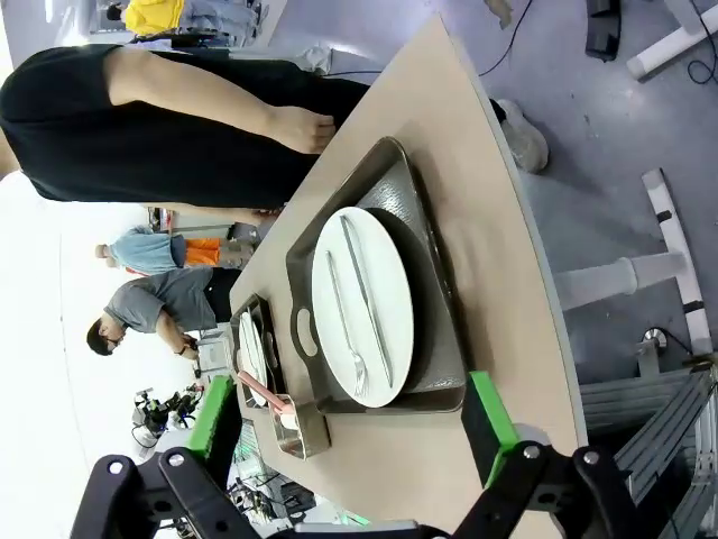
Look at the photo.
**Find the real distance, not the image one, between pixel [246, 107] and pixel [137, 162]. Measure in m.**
approx 0.244m

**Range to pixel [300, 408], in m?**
0.685m from the camera.

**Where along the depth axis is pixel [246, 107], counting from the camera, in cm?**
Maybe 62.9cm.

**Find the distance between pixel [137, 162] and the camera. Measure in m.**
It's 0.671m away.

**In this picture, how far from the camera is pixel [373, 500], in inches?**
Around 22.8in.

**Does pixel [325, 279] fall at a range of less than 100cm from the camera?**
Yes

